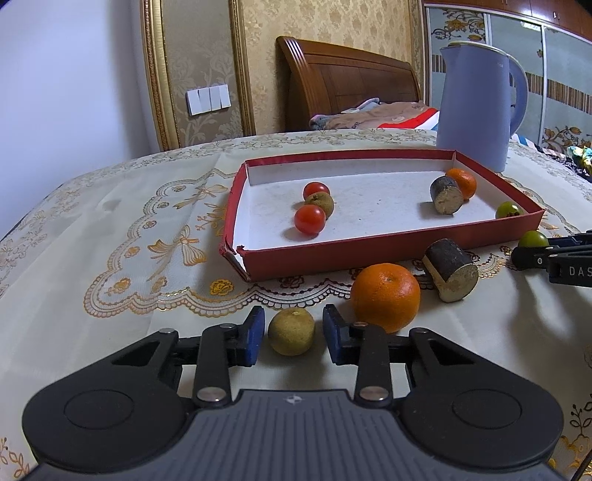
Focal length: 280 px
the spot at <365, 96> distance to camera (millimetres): 1500
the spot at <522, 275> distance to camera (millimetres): 183
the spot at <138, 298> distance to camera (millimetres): 197
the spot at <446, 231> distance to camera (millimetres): 191
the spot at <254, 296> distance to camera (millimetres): 194
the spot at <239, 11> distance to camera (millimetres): 763
